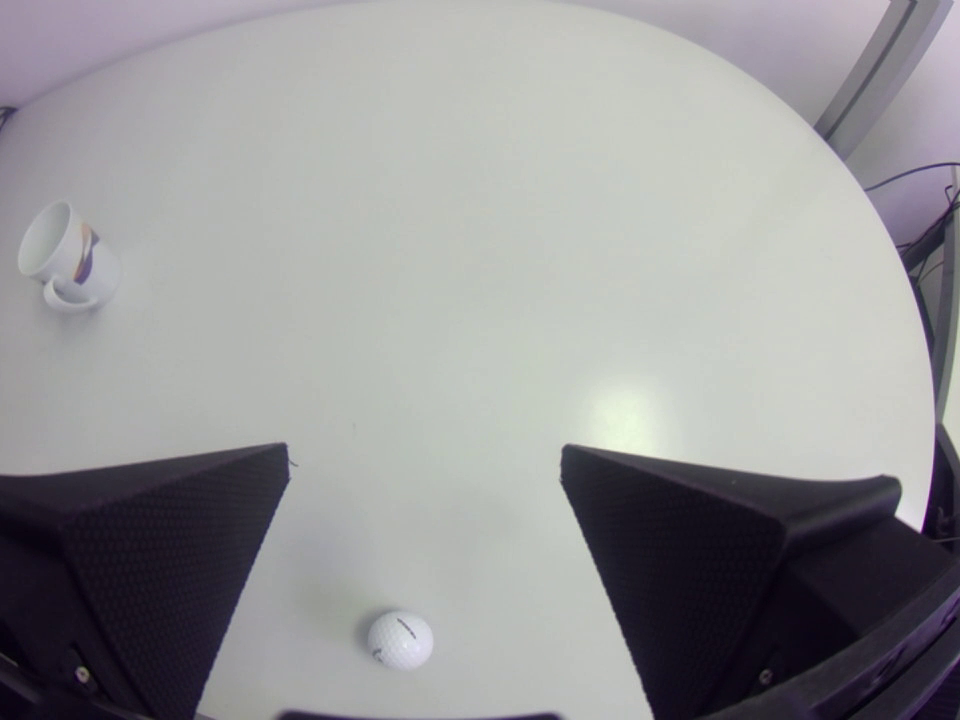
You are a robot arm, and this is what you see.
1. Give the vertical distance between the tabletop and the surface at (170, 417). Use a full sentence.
Relative to the tabletop, the height of the surface at (170, 417) is 0 mm.
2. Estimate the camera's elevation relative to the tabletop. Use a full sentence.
The lens's height over the tabletop is 328 mm.
